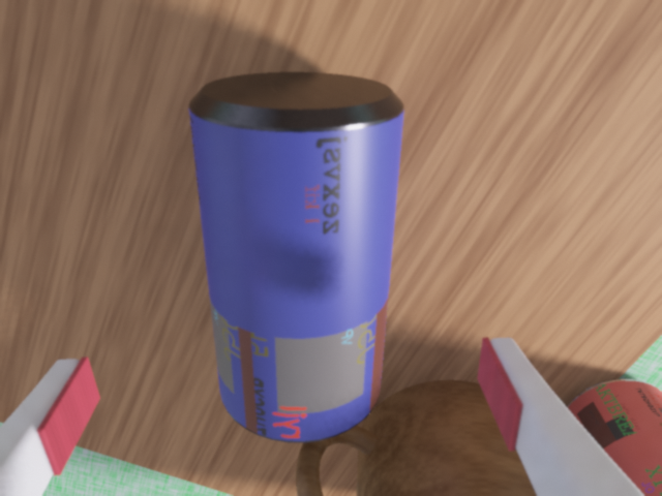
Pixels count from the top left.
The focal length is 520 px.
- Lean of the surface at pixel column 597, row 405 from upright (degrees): 0°
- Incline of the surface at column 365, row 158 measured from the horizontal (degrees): 40°
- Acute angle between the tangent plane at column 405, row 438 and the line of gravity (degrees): 4°
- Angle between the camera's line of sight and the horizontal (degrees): 62°
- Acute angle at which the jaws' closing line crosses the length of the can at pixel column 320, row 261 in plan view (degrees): 87°
